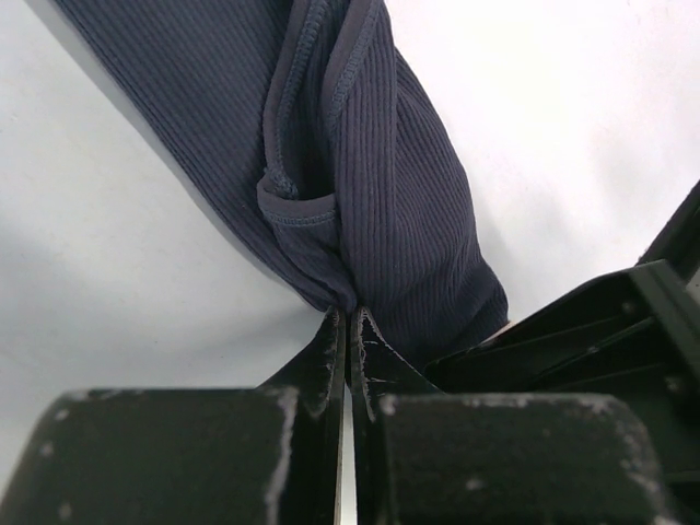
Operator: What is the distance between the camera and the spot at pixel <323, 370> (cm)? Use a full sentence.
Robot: Relative to the camera, the spot at pixel <323, 370> sits at a depth of 8.9 cm.
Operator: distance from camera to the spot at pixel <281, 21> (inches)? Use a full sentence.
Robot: The spot at pixel <281, 21> lies at roughly 5.2 in from the camera.
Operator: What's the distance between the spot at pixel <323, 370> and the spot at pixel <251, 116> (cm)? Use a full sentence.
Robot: The real-world distance between the spot at pixel <323, 370> and the spot at pixel <251, 116> is approximately 8.4 cm.
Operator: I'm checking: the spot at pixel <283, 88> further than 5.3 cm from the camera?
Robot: Yes.
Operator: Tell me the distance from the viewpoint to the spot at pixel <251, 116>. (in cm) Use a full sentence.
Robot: Relative to the camera, the spot at pixel <251, 116> sits at a depth of 13.2 cm.
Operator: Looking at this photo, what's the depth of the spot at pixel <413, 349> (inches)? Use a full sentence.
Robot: The estimated depth of the spot at pixel <413, 349> from the camera is 6.3 in.
